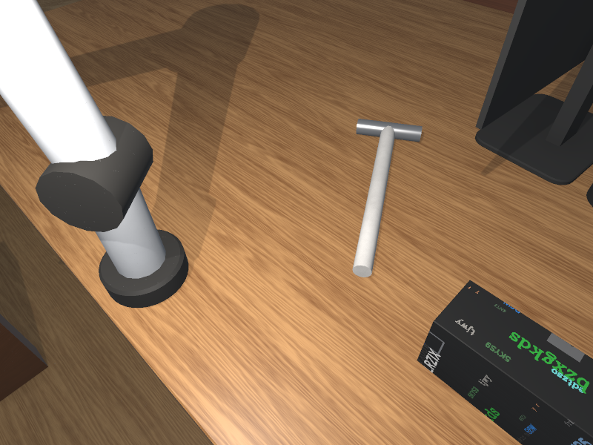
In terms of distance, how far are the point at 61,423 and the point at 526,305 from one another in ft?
4.389

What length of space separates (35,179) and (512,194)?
76.3cm

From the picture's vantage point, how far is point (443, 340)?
41.1 centimetres

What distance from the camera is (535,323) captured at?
40.0 centimetres

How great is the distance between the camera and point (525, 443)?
15.94 inches

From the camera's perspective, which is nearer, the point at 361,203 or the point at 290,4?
the point at 361,203

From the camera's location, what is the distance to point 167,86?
0.887m

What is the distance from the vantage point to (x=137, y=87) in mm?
889

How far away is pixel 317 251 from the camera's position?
579mm

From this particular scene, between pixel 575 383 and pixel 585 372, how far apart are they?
0.053ft

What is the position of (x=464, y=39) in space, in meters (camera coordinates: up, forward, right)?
(0.431, 0.995, 0.396)

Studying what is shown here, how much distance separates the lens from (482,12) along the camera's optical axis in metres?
1.098

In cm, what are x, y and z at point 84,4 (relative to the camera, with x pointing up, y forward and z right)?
(62.7, 121.1, -61.0)

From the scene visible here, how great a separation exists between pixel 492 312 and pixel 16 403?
1470mm

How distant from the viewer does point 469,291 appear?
0.426 meters

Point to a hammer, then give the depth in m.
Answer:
(378, 186), 0.626 m

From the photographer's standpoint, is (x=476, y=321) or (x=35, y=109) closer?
(x=35, y=109)

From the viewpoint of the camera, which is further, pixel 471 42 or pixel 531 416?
pixel 471 42
